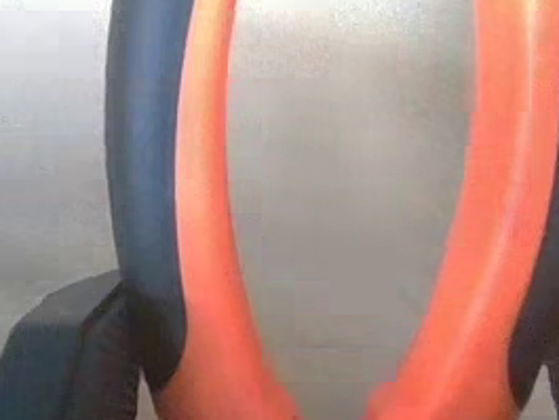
How far into the scene is the spot at pixel (503, 49), counting from the camera in meters? -> 0.079 m
What is the distance between the camera and the spot at pixel (203, 161) in meters? -> 0.077 m
Tell me how far it is between the spot at pixel (131, 397) and the spot at pixel (201, 172). Use meters. -> 0.025 m
At what distance from the camera does the spot at pixel (131, 397) appear in meters? -> 0.085 m
